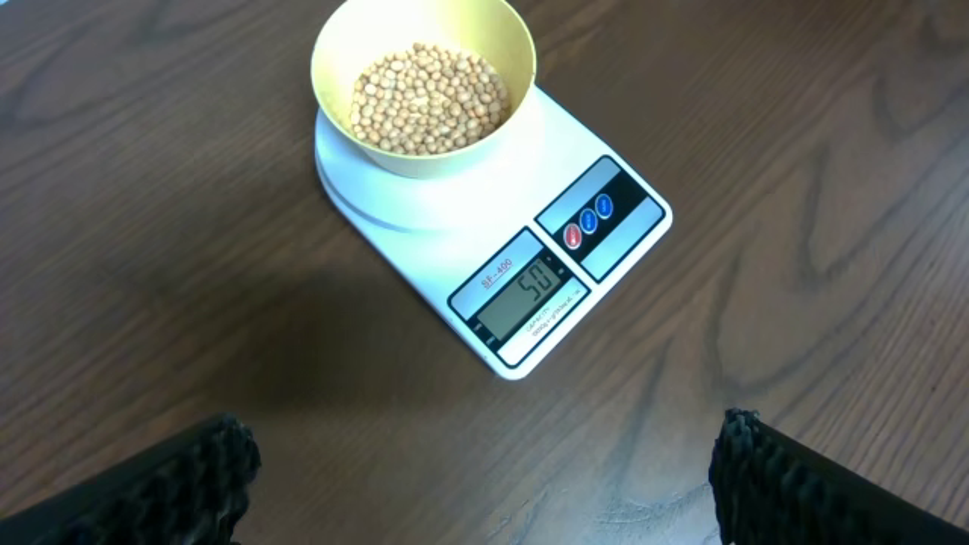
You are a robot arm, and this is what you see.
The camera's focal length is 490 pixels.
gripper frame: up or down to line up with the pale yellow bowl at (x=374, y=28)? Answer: up
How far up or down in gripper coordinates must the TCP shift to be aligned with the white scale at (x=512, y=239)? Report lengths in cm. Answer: 3.9 cm down
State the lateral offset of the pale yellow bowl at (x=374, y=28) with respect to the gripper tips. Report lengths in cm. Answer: 6.7 cm to the left
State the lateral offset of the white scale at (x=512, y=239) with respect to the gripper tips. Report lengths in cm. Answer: 1.5 cm to the right
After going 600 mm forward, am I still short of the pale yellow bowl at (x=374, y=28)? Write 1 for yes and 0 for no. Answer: 0
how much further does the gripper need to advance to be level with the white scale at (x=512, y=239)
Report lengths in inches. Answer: 7.9 in
